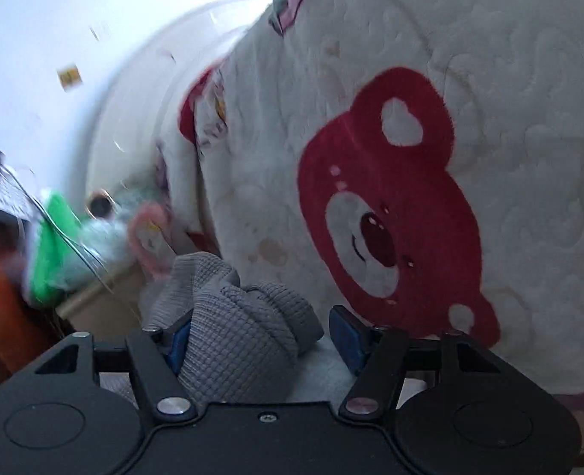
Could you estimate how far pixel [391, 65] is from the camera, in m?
Approx. 0.218 m
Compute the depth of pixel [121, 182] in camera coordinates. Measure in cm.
Approx. 77.2 cm
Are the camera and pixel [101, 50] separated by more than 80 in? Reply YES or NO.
NO
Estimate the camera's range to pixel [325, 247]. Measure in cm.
Approx. 36.0 cm
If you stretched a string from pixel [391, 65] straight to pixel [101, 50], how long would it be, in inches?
Approx. 41.9 in
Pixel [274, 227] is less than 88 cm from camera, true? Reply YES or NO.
YES
